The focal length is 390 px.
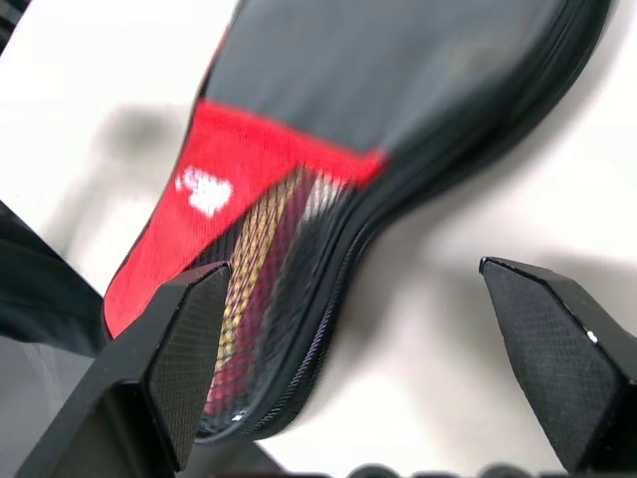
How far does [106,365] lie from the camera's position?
61 millimetres

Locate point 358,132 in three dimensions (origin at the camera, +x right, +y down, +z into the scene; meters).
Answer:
(0.017, -0.040, 0.150)

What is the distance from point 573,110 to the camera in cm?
13.2

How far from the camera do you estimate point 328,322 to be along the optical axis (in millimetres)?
140

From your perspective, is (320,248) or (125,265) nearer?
(320,248)

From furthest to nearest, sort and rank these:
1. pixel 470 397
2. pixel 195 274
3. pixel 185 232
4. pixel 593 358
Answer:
pixel 185 232 > pixel 470 397 > pixel 195 274 > pixel 593 358

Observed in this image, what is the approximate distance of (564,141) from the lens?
131 millimetres

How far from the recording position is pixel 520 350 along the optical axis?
0.086m

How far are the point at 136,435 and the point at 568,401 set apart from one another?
74mm

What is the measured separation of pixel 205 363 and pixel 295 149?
0.095 meters

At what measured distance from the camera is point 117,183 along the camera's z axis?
0.272 m

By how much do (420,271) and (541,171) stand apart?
53 mm

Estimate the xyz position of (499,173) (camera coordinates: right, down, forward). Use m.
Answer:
(0.065, -0.023, 0.137)

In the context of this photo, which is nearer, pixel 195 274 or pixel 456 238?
pixel 195 274

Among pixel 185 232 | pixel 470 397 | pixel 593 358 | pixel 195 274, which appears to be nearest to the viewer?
pixel 593 358

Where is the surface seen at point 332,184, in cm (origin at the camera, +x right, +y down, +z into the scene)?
(0.7, -1.9, 14.1)

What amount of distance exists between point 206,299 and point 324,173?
0.074 meters

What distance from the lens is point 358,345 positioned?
0.147 meters

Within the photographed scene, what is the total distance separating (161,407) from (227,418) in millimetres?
77

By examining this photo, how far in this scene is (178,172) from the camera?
7.31 inches

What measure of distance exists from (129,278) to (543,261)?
170 millimetres

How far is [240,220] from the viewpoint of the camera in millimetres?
157

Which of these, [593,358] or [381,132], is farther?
[381,132]
